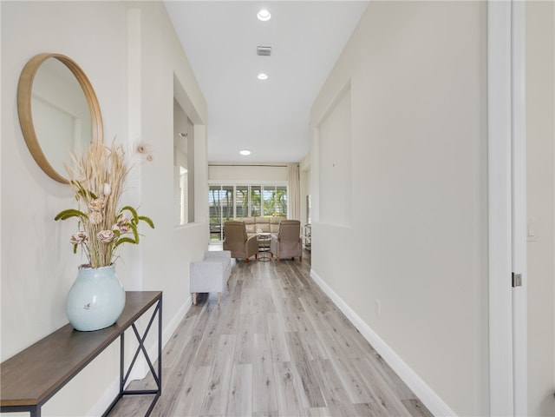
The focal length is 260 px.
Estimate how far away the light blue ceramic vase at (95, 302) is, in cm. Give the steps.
Edges: (89, 266), (89, 331)
Real span ≈ 27.2 cm
Apparent span = 331 - 266 = 65 px
Depth = focal length × real span / apparent span = 260 × 27.2 / 65 = 108.8 cm
